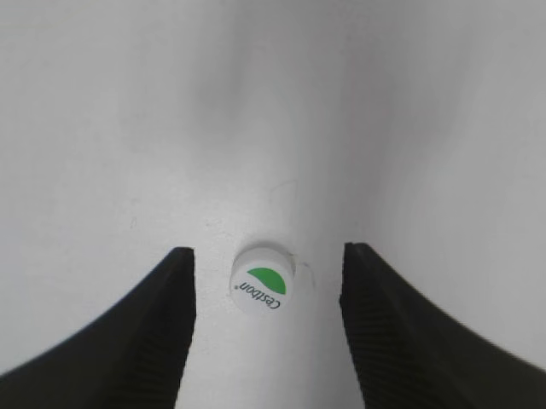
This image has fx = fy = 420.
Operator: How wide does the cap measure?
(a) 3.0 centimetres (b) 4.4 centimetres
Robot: (a)
